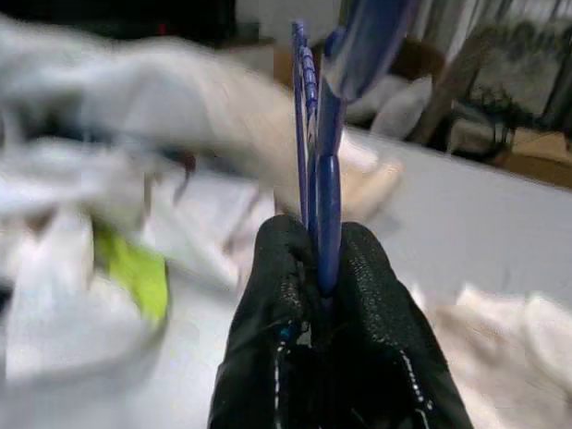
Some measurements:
Which object has the greater depth, point 130,67 or point 333,395? -> Point 130,67
Which one is more distant from the lens: point 46,344 or point 247,94? -> Point 247,94
Is point 257,268 in excess of 0.17 m from the lens? -> No
Which is nearer to us in this shot, point 115,185 or point 101,308? -> Point 101,308
Tell me how far it is between point 101,308 and point 257,268. -> Approximately 0.188 m
